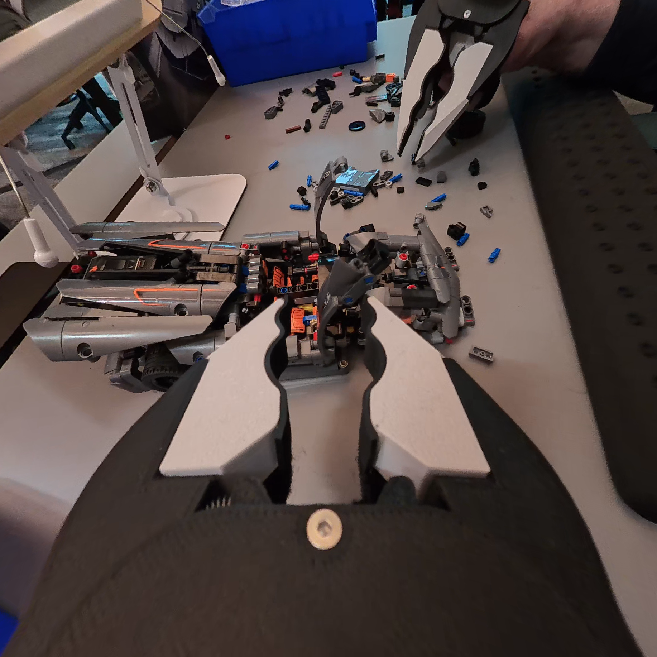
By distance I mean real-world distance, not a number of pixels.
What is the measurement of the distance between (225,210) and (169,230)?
15.1 cm

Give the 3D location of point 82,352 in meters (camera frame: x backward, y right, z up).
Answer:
(-0.174, -0.150, -0.014)

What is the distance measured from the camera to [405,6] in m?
2.231

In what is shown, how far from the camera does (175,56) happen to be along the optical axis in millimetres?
464

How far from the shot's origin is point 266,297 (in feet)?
0.714

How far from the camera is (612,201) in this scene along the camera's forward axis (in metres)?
0.239

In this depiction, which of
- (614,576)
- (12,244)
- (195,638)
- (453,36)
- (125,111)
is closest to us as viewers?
(195,638)

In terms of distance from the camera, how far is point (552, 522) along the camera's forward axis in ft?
0.177

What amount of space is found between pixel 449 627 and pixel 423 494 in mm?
26

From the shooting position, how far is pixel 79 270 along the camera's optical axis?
201mm

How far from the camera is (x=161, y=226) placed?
0.220 metres

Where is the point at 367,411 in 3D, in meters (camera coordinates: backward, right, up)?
(-0.076, 0.010, -0.022)

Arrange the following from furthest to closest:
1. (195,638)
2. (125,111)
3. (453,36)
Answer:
(125,111) → (453,36) → (195,638)

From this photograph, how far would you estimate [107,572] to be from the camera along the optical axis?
0.155 feet

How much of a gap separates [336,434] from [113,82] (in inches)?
15.37

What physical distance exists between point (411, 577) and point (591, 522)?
0.183 m

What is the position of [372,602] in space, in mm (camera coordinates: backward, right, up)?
(-41, 6, -39)

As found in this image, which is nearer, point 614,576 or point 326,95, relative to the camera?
point 614,576

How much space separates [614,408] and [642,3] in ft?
1.290

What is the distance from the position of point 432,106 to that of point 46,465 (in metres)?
0.588

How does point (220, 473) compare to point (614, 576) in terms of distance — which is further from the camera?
point (614, 576)

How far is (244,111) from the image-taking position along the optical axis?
0.497 m

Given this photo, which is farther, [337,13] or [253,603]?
[337,13]
